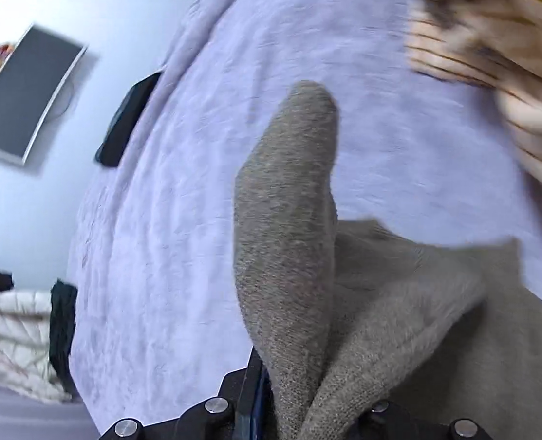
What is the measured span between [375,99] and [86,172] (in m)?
1.65

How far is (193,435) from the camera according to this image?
59 mm

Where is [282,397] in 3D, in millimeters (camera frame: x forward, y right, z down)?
(78, 3, 53)

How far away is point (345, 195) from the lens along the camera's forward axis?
292mm

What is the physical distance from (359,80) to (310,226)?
1.024 ft

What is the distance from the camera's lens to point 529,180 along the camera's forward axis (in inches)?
7.08

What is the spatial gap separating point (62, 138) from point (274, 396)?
179.8 cm

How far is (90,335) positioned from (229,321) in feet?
1.70

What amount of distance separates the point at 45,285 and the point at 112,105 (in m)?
1.09

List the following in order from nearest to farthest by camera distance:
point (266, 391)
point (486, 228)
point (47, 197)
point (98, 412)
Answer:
point (266, 391)
point (486, 228)
point (98, 412)
point (47, 197)

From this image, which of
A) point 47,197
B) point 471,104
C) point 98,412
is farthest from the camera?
point 47,197

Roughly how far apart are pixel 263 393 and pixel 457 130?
0.27 meters

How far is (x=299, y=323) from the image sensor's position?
84 mm

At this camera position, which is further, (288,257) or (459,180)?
(459,180)

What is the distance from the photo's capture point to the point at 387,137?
28.2 centimetres

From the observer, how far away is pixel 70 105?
1333mm

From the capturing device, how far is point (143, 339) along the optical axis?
44.5 cm

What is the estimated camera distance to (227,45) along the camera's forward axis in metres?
0.62

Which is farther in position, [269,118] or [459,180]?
[269,118]

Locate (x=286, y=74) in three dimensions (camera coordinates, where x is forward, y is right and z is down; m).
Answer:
(0.416, 0.018, -0.222)

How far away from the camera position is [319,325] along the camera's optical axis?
8.6 cm

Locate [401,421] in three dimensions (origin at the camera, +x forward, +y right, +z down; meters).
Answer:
(0.062, 0.036, 0.054)
